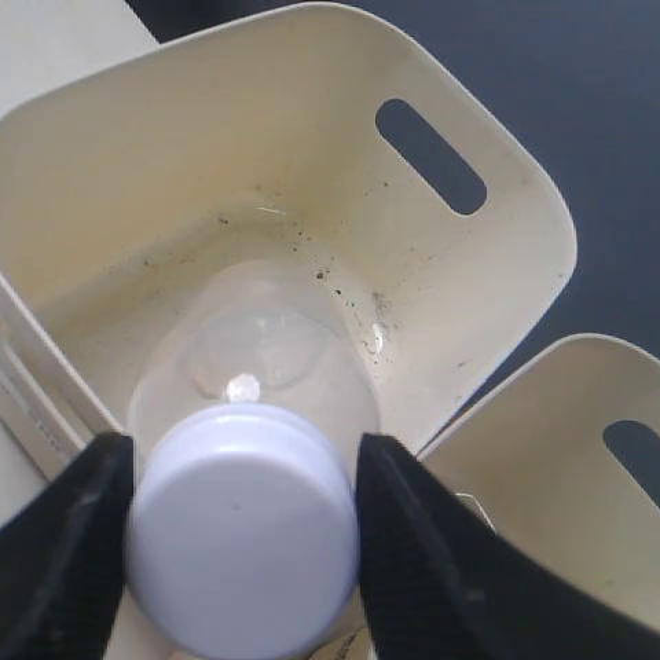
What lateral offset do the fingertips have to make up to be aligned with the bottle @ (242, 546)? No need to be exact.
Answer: 1 mm left.
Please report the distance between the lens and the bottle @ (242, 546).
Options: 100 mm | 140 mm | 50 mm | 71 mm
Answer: 100 mm
